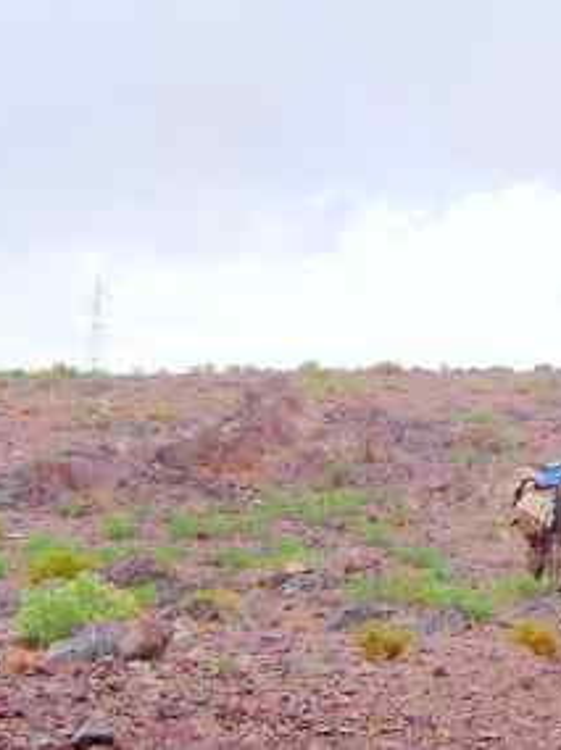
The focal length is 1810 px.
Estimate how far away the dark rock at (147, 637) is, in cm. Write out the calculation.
Edge pixels: (121, 639), (173, 639)
Actual size ≈ 33.1 cm
Size in pixels = 173 - 121 = 52 px
Depth = focal length × actual size / size in pixels = 1810 × 33.1 / 52 = 1152.1 cm
